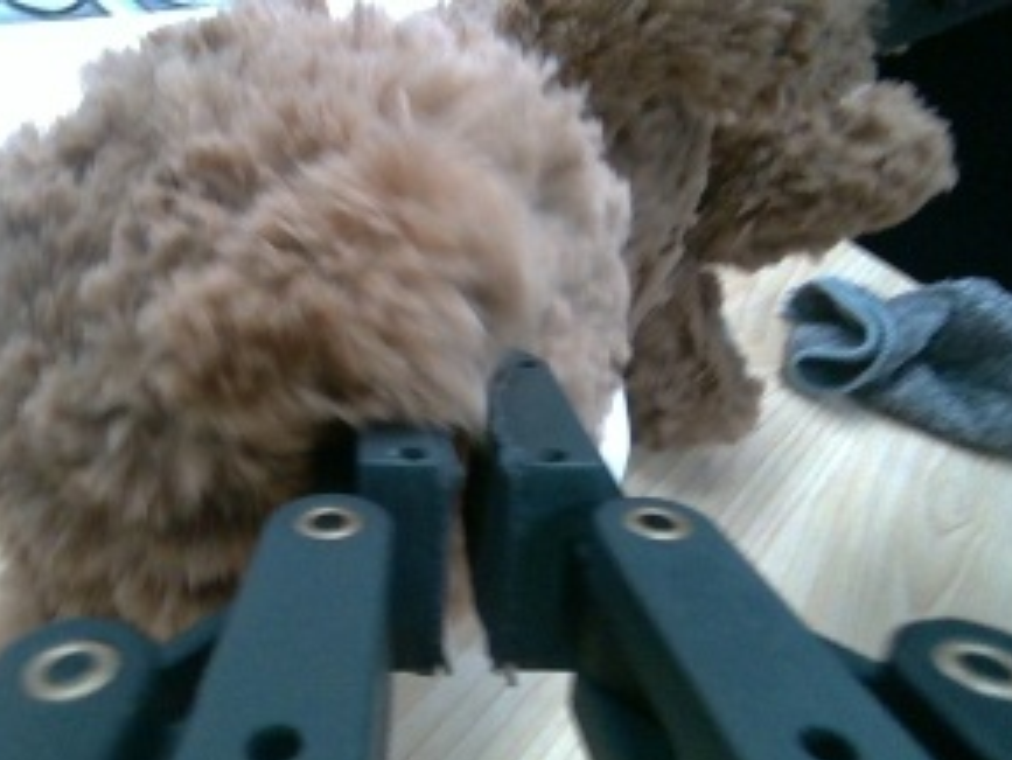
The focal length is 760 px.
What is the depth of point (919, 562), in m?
0.307
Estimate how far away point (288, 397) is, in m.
0.090
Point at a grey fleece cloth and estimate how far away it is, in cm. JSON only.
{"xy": [957, 358], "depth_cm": 37.0}
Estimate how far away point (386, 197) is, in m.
0.090
